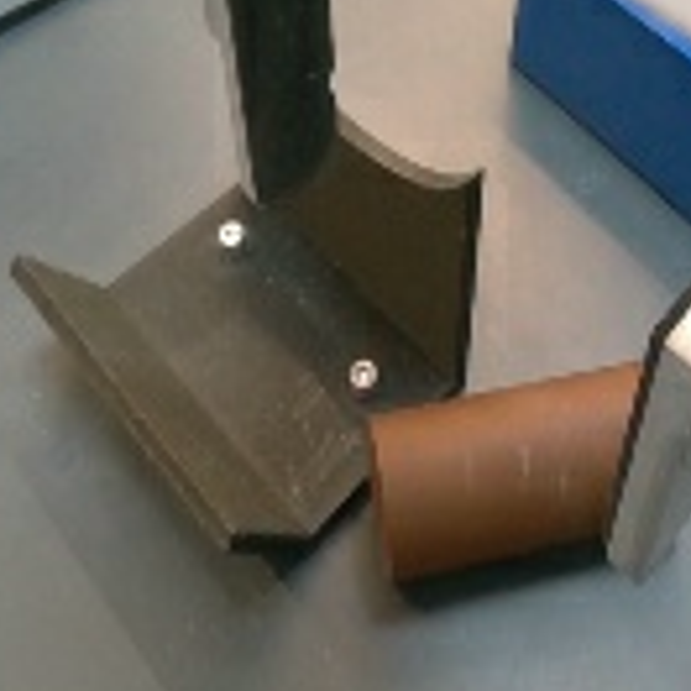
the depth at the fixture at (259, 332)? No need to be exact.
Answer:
309 mm
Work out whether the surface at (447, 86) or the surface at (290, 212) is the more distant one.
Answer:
The surface at (447, 86)
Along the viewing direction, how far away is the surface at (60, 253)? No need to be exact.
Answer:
345 mm
